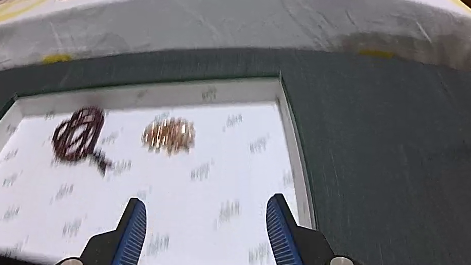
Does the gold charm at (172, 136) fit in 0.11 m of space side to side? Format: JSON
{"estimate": true}
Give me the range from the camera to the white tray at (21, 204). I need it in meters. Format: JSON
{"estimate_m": 0.250}
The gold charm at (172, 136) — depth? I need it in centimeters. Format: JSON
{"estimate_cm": 29.3}
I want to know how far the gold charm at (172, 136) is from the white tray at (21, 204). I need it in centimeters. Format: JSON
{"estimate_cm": 15.9}
